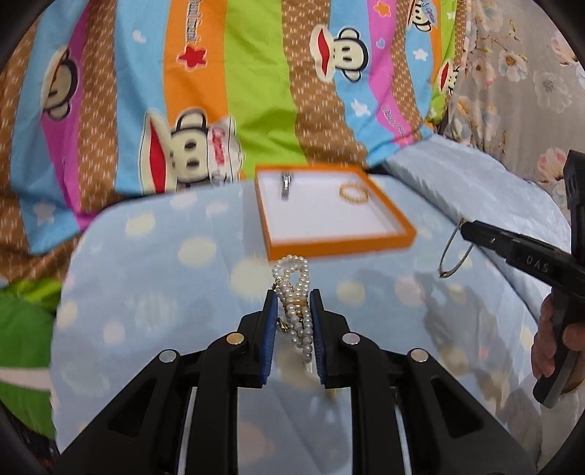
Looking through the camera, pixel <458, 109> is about 30.6 in away.
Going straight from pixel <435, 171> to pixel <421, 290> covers 14.5 in.
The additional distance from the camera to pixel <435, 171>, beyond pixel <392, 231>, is 5.4 in.
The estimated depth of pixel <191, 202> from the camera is 12.9 in.
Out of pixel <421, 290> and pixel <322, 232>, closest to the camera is pixel <421, 290>.
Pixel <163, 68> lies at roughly 11.4 in from the camera.
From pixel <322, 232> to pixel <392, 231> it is 4.5 in.
